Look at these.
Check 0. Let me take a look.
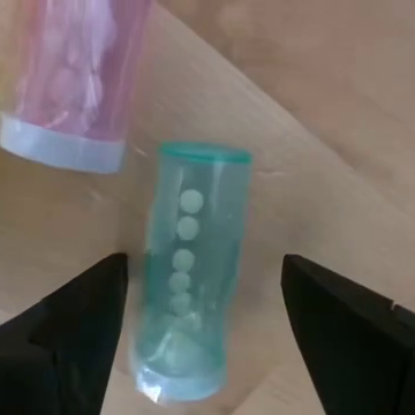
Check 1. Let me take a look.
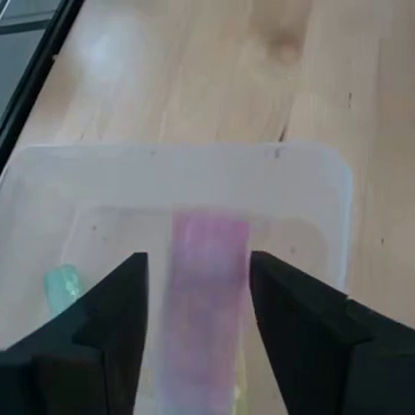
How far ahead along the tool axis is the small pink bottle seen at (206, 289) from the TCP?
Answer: 9.0 centimetres or so.
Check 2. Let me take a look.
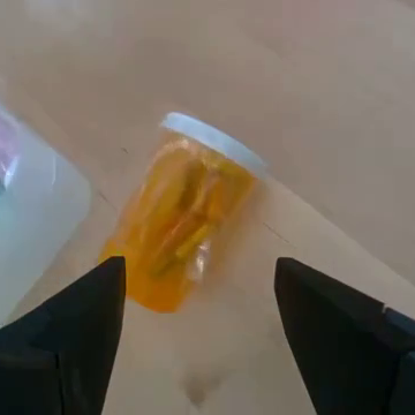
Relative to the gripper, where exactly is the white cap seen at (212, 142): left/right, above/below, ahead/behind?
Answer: 0.4 centimetres right, 3.1 centimetres up and 3.9 centimetres forward in the hand's frame.
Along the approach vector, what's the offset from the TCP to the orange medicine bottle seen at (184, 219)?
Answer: It's 2.8 centimetres.
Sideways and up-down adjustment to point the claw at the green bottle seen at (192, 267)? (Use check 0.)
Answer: Move 0.5 centimetres left and 0.3 centimetres up.
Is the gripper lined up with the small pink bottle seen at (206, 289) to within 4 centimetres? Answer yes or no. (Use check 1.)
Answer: no
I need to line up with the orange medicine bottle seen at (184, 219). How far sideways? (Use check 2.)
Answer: Best guess: 0.7 centimetres left.
